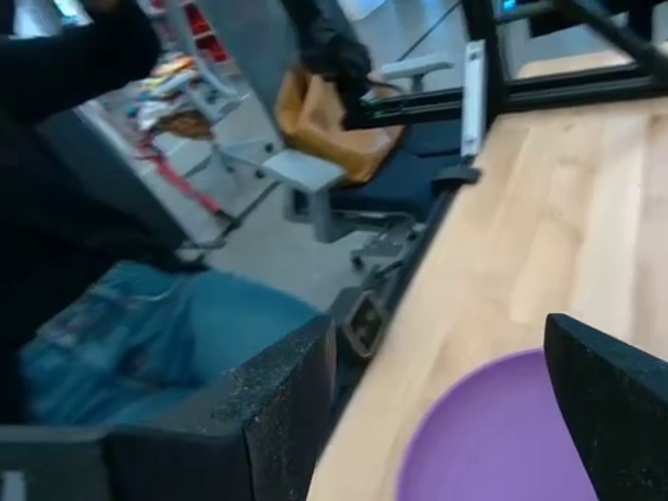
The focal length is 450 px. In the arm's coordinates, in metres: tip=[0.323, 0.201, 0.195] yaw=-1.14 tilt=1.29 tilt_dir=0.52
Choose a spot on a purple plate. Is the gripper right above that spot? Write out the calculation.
Purple plate: at (491, 451)
Spot straight below the gripper: below the picture
Offset right in the picture ≈ -0.012 m
Offset up in the picture ≈ 0.078 m
Picture right, in the arm's axes = (cos(yaw), sin(yaw)) = (cos(-1.14), sin(-1.14)) = (0.418, -0.909)
Picture up, in the arm's axes = (-sin(yaw), cos(yaw)) = (0.909, 0.418)
Move = offset right · picture right + offset up · picture up = -0.012 · (0.418, -0.909) + 0.078 · (0.909, 0.418) = (0.066, 0.044) m
New position = tip + move = (0.323, 0.201) + (0.066, 0.044) = (0.389, 0.245) m
Length of the move = √(0.066² + 0.044²) = 0.079 m
Lined up (within 0.02 m)? 0.079 ≥ 0.02, so no
